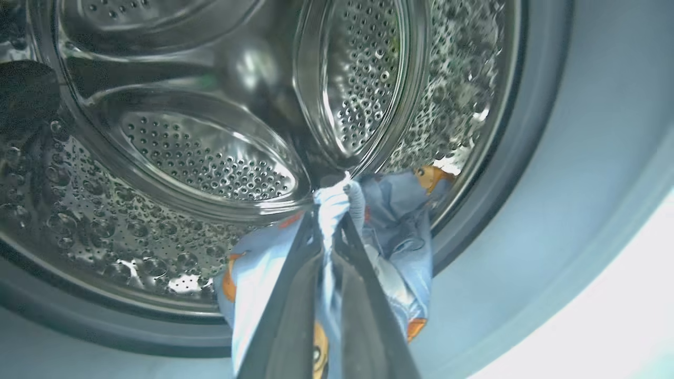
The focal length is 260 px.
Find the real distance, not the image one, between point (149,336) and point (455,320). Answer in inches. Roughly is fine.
8
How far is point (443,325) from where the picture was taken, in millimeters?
164
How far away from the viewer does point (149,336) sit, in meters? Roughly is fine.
0.18
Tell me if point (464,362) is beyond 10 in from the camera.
no
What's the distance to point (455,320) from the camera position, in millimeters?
161
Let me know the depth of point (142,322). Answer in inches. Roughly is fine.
7
